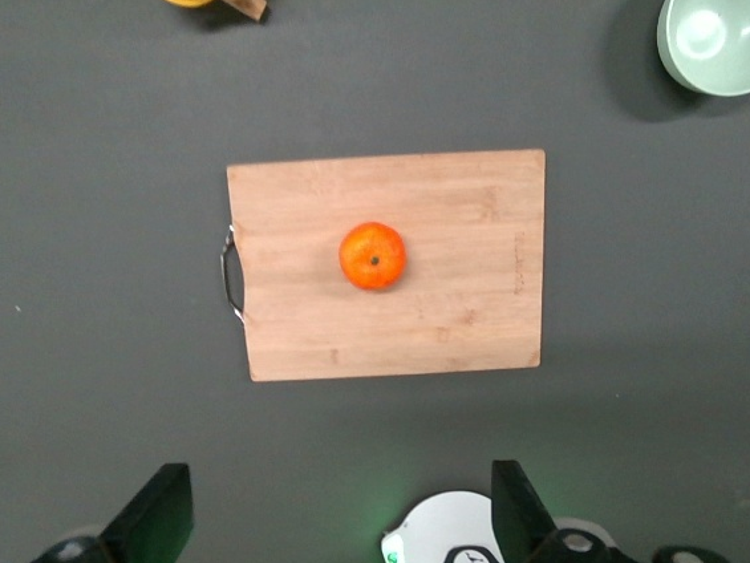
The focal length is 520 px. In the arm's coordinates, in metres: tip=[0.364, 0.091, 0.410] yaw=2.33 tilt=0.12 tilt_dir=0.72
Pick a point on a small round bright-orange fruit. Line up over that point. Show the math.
Small round bright-orange fruit: pixel (373, 255)
Where the gripper would land: (366, 288)
Offset right in the picture: about 0.008 m
Offset up in the picture: about 0.034 m
Picture right, in the arm's axes = (cos(yaw), sin(yaw)) = (cos(2.33), sin(2.33)) = (-0.688, 0.725)
Picture up, in the arm's axes = (-sin(yaw), cos(yaw)) = (-0.725, -0.688)
Move = offset right * picture right + offset up * picture up = 0.008 * (-0.688, 0.725) + 0.034 * (-0.725, -0.688) = (-0.030, -0.018) m
New position = tip + move = (0.364, 0.091) + (-0.030, -0.018) = (0.334, 0.073) m
Distance to move = sqrt((-0.030)^2 + (-0.018)^2) = 0.035 m
Already lined up (within 0.02 m)? 0.035 >= 0.02, so no
